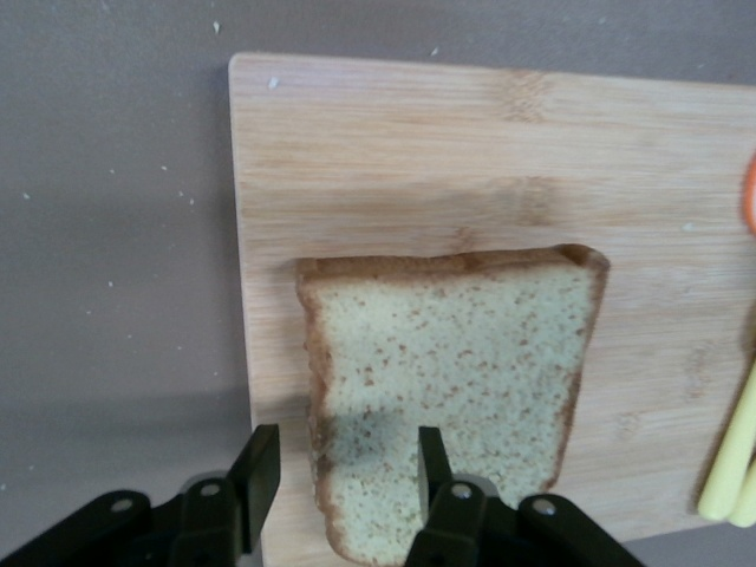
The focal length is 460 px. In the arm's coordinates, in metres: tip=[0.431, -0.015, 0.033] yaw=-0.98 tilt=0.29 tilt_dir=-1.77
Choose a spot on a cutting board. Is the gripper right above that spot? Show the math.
Cutting board: pixel (363, 156)
Going straight down, the gripper lands at: (349, 444)
Error right in the image ≈ 0.011 m
Error up in the image ≈ 0.101 m
Image right, in the arm's axes = (cos(yaw), sin(yaw)) = (cos(-0.98), sin(-0.98)) = (0.557, -0.830)
Image up, in the arm's axes = (-sin(yaw), cos(yaw)) = (0.830, 0.557)
Move = error right * image right + error up * image up = 0.011 * (0.557, -0.830) + 0.101 * (0.830, 0.557) = (0.090, 0.047) m
New position = tip + move = (0.431, -0.015) + (0.090, 0.047) = (0.521, 0.032) m
Distance to move = sqrt(0.090^2 + 0.047^2) = 0.102 m
Lined up (within 0.02 m)? 0.102 >= 0.02, so no
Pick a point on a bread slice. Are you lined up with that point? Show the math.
Bread slice: pixel (466, 345)
Going straight down, the gripper lands at: (349, 444)
Error right in the image ≈ 0.043 m
Error up in the image ≈ 0.036 m
Image right, in the arm's axes = (cos(yaw), sin(yaw)) = (cos(-0.98), sin(-0.98)) = (0.557, -0.830)
Image up, in the arm's axes = (-sin(yaw), cos(yaw)) = (0.830, 0.557)
Move = error right * image right + error up * image up = 0.043 * (0.557, -0.830) + 0.036 * (0.830, 0.557) = (0.054, -0.016) m
New position = tip + move = (0.431, -0.015) + (0.054, -0.016) = (0.485, -0.031) m
Distance to move = sqrt(0.054^2 + (-0.016)^2) = 0.056 m
Lined up (within 0.02 m)? 0.056 >= 0.02, so no
